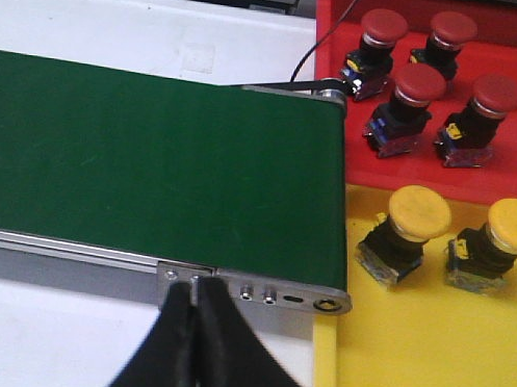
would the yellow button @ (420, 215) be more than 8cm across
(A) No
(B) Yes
(A)
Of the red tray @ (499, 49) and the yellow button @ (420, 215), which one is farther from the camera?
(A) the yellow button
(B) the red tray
(B)
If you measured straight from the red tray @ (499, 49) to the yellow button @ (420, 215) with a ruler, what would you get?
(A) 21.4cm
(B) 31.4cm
(B)
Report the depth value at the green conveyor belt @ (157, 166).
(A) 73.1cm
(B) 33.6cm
(B)
